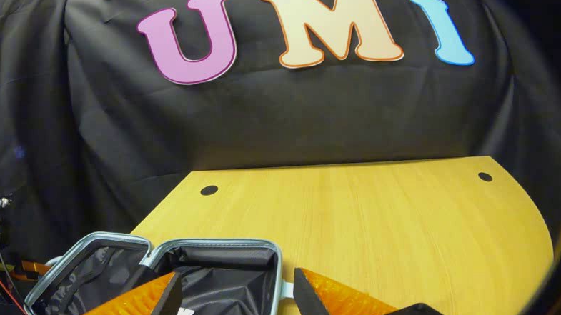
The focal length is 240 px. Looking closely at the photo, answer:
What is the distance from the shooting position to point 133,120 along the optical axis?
2.183ft

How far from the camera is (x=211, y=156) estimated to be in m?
0.73

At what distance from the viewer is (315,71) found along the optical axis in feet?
1.97

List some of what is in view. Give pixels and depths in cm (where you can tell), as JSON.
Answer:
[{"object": "wooden table", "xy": [383, 233], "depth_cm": 43.4}, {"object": "pale blue suitcase", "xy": [269, 312]}]

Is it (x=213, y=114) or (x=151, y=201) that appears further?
(x=151, y=201)

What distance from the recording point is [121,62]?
1.851ft

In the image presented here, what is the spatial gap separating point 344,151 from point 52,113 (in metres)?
1.02

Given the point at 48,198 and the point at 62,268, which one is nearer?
the point at 62,268

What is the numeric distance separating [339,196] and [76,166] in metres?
0.90

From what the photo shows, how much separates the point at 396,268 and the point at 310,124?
19.30 inches

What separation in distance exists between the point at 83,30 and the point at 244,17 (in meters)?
0.62

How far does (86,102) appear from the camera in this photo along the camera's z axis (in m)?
0.60

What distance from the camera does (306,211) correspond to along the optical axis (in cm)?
54.7

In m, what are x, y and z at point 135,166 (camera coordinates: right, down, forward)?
(-0.551, 0.029, 0.748)

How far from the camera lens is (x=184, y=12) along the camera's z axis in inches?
19.83

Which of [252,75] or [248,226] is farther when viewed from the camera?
[252,75]

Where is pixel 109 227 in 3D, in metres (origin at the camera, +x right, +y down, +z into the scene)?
(-0.701, 0.328, 0.715)

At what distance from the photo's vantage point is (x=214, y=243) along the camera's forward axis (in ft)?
1.22
